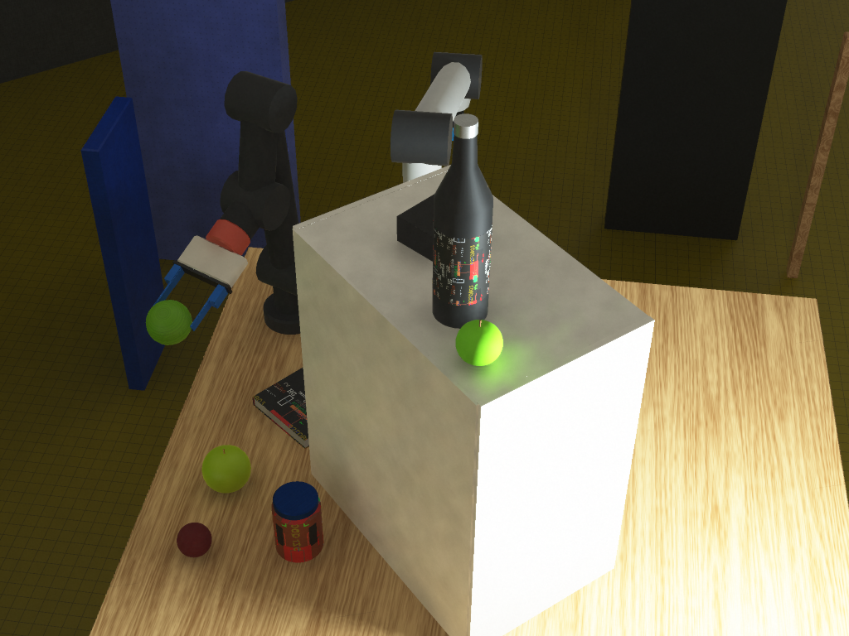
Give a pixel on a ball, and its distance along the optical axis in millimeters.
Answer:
(194, 540), 2021 millimeters

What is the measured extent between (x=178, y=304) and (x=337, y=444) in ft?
1.210

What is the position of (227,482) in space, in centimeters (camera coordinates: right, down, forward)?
(-33.2, 27.8, 211.9)

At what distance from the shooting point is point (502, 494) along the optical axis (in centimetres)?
171.7

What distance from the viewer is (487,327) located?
5.261 ft

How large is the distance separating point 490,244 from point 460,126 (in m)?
0.184

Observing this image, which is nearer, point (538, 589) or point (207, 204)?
point (538, 589)

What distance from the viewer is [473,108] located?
4.901 meters

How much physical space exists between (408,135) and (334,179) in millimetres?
2381

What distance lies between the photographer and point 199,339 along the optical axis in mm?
3849

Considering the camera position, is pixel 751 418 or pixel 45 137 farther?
pixel 45 137

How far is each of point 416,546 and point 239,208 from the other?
68.6 cm

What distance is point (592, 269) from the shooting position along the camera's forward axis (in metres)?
4.127

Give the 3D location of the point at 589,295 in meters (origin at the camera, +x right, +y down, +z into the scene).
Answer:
(0.228, -0.032, 1.741)

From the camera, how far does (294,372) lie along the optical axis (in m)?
2.366

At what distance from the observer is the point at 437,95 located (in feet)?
7.664

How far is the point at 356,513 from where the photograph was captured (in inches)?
82.16

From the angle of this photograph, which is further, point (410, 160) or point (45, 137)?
point (45, 137)
